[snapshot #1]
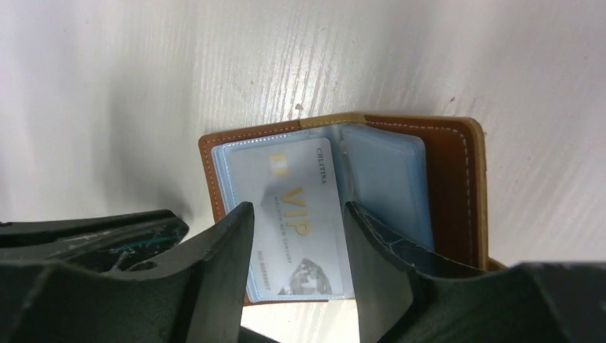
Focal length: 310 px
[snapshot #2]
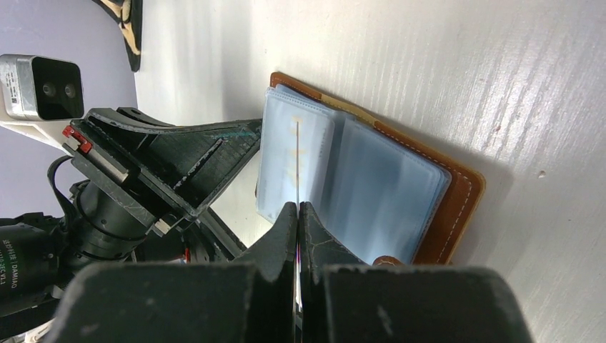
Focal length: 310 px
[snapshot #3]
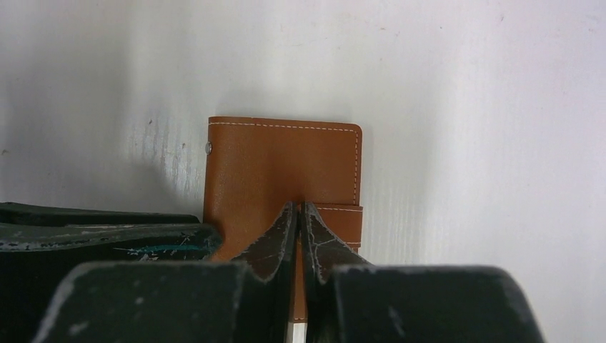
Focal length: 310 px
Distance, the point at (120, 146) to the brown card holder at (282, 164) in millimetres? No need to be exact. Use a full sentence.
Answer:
The distance from the point at (120, 146) to the brown card holder at (282, 164) is 84 mm.
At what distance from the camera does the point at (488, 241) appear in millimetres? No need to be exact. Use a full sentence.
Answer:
Looking through the camera, the point at (488, 241) is about 185 mm away.
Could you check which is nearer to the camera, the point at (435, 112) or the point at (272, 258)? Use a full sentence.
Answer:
Between the point at (435, 112) and the point at (272, 258), the one more in the foreground is the point at (272, 258).
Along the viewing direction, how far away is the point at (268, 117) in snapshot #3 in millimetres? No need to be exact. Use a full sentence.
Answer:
Measured from the camera, the point at (268, 117) in snapshot #3 is 166 mm away.
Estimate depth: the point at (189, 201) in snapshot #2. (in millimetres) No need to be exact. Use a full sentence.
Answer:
Relative to the camera, the point at (189, 201) in snapshot #2 sits at a depth of 214 mm.
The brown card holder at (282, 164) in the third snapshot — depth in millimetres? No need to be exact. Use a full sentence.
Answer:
Relative to the camera, the brown card holder at (282, 164) in the third snapshot sits at a depth of 155 mm.
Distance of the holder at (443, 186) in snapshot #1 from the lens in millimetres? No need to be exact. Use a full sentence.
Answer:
The camera depth at the holder at (443, 186) in snapshot #1 is 109 mm.
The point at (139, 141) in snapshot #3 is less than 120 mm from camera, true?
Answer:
No.
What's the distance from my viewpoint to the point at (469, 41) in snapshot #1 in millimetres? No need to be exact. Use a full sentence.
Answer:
The camera depth at the point at (469, 41) in snapshot #1 is 125 mm.
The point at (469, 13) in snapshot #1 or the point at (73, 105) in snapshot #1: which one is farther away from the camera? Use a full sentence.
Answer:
Looking at the point at (469, 13) in snapshot #1 and the point at (73, 105) in snapshot #1, the one further back is the point at (73, 105) in snapshot #1.
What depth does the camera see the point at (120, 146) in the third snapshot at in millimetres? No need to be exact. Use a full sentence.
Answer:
The point at (120, 146) in the third snapshot has a depth from the camera of 157 mm.
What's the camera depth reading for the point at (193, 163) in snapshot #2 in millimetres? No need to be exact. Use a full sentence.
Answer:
The point at (193, 163) in snapshot #2 is at a depth of 221 mm.
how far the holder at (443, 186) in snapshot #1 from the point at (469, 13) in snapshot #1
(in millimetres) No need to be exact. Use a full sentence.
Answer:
The vector from the holder at (443, 186) in snapshot #1 to the point at (469, 13) in snapshot #1 has a length of 72 mm.
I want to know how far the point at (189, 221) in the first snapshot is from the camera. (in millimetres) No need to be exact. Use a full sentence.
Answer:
Looking through the camera, the point at (189, 221) in the first snapshot is about 191 mm away.
